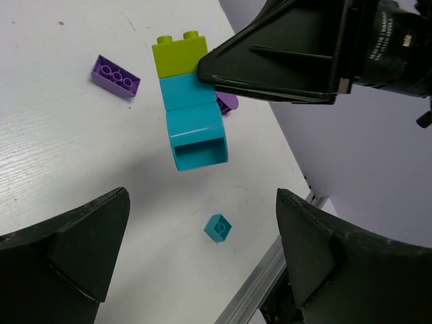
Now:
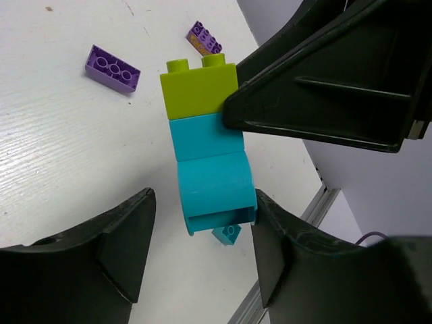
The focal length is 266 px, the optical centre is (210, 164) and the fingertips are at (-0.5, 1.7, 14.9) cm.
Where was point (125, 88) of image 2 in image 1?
[126, 94]
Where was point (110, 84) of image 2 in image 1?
[113, 90]
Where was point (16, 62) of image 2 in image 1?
[30, 67]
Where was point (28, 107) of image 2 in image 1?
[39, 107]
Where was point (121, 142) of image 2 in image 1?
[121, 141]
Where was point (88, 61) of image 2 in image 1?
[94, 68]
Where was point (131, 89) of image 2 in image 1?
[132, 94]
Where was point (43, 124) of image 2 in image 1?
[52, 122]
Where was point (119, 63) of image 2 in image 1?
[121, 71]
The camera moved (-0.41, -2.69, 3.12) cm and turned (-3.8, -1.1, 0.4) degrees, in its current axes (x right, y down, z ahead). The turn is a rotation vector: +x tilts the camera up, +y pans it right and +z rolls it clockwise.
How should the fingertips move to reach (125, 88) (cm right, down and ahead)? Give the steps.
Same point in image 1: (126, 94)
Lens distortion: small, but there's too little parallax to triangulate reliably
Depth ≈ 33.7 cm
Right of the camera = (x − centre x) × depth ÷ focal length = (125 − 210) × 33.7 ÷ 266 = -10.8 cm
Down from the camera = (y − centre y) × depth ÷ focal length = (88 − 164) × 33.7 ÷ 266 = -9.6 cm
Offset = (right, down, depth) − fingertips = (-10.8, -9.6, 33.7) − (-0.5, 1.7, 14.9) = (-10.3, -11.3, 18.8) cm
Between the fingers? no
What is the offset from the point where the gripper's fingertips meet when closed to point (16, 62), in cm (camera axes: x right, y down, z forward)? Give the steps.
Same point in image 1: (30, 67)
Lens distortion: small
Corrected for the turn = (30, 67) rotated by (3.8, 1.1, -0.4) degrees = (32, 49)
Disparity in x = 32 − 16 = 16 px
Pixels from centre = 32 − 210 = -178 px
Depth = (focal length × move right − pixels from centre × move ahead) ÷ disparity = (266 × (-0.41) − (-178) × 3.12) ÷ 16 = (-109.06 − (-555.36)) ÷ 16 = 446.3 ÷ 16 = 27.9 cm
Right of the camera ≈ -20.7 cm
Down from the camera ≈ -10.9 cm
Offset = (right, down, depth) − fingertips = (-20.7, -10.9, 27.9) − (-0.5, 1.7, 14.9) = (-20.2, -12.6, 13.0) cm
Between the fingers? no
